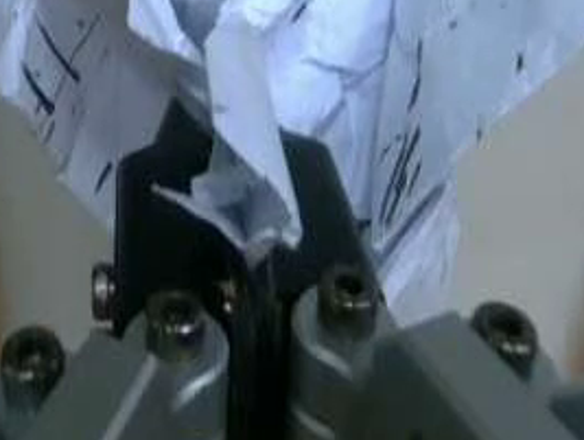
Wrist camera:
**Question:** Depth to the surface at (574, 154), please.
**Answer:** Roughly 312mm.

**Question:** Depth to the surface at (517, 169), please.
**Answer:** Roughly 296mm.

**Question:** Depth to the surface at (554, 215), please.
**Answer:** Roughly 329mm.

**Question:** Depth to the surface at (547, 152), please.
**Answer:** Roughly 302mm.

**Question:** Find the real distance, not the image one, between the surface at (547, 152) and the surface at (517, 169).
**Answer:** Roughly 16mm.

